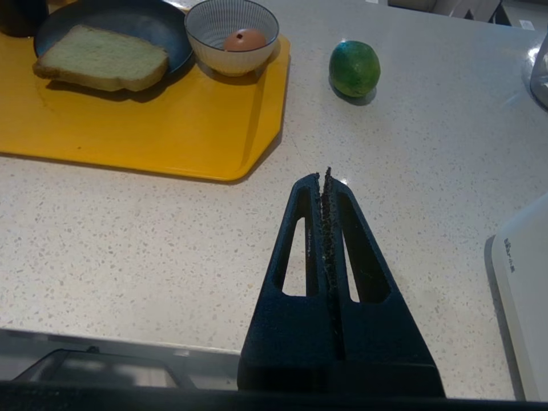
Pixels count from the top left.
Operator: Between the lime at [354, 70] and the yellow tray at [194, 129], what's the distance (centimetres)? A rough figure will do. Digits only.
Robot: 21
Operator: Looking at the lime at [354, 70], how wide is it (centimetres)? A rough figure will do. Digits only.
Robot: 6
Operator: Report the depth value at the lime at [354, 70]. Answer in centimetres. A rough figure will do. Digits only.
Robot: 46
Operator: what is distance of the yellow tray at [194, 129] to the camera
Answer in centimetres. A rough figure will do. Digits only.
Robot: 44
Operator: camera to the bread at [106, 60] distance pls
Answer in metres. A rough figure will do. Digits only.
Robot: 0.44
